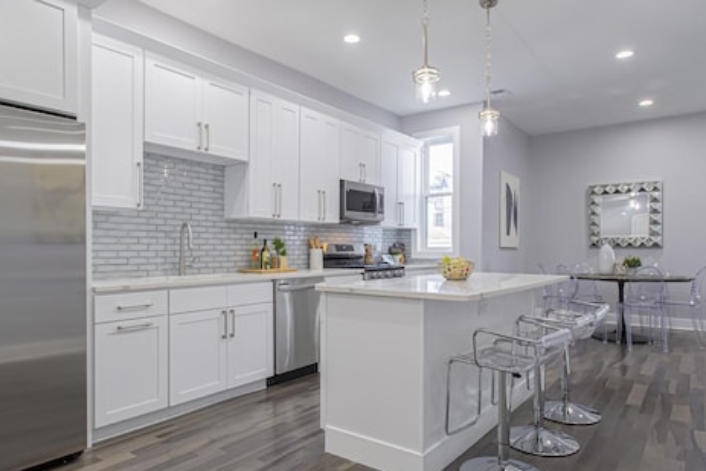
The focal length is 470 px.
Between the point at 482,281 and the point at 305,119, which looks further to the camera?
the point at 305,119

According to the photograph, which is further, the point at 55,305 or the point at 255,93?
the point at 255,93

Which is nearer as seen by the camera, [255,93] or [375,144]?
[255,93]

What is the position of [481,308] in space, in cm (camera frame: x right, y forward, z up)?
(80, 288, -46)

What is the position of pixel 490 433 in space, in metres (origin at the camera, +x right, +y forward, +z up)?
(0.86, 2.86, -1.24)

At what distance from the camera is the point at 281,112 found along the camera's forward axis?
433 cm

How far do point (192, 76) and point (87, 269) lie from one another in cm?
172

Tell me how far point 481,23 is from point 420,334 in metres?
2.75

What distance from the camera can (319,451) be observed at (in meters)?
2.57

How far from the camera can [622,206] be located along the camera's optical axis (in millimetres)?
6765

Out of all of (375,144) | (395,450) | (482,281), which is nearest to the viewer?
(395,450)

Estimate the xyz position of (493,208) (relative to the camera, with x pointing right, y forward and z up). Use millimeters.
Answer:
(1820, 6057, 350)

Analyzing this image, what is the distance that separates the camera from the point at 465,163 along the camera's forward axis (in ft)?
19.0

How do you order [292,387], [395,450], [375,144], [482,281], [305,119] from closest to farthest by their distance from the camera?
[395,450] < [482,281] < [292,387] < [305,119] < [375,144]

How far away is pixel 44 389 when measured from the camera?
93.5 inches

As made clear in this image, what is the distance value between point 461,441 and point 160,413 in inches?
75.7

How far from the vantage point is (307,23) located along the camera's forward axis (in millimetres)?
3816

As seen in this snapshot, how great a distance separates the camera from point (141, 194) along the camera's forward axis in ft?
10.5

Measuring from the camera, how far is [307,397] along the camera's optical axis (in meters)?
3.54

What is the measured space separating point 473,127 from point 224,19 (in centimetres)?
325

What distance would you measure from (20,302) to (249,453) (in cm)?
140

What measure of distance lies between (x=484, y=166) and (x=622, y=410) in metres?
3.29

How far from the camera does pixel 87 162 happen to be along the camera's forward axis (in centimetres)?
273
